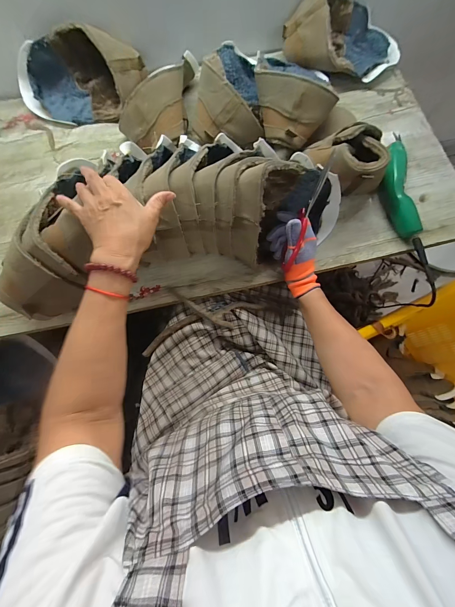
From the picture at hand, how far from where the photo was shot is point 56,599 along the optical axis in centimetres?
15.3

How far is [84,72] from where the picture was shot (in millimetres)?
630

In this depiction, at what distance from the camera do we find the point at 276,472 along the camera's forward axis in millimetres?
202

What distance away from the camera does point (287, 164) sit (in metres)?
0.41

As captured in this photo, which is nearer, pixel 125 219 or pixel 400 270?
pixel 125 219

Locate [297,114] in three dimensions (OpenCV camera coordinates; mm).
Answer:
(136, -367, 524)

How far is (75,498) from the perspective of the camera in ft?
0.72

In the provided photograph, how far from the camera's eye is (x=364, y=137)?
48.9cm

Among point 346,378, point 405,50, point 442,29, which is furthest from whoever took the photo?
point 405,50

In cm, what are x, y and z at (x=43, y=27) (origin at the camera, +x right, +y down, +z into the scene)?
(-39.9, -59.9, 58.4)

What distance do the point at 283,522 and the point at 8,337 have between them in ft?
1.93

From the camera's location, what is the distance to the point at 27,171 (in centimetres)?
60.8

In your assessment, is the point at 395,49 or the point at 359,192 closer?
the point at 359,192

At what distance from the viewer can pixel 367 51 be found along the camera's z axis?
678 mm

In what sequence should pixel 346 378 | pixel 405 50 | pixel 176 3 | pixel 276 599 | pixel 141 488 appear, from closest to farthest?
pixel 276 599 < pixel 141 488 < pixel 346 378 < pixel 176 3 < pixel 405 50

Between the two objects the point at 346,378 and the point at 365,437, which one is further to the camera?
the point at 346,378

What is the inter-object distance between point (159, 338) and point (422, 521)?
41.5cm

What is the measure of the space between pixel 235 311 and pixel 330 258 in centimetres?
21.5

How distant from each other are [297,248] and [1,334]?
0.56 meters

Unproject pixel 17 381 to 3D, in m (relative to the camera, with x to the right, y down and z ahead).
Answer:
(-0.420, 0.156, 0.539)

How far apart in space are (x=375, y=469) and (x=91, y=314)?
1.047 ft

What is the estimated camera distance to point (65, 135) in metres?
0.64

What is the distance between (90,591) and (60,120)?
845 mm
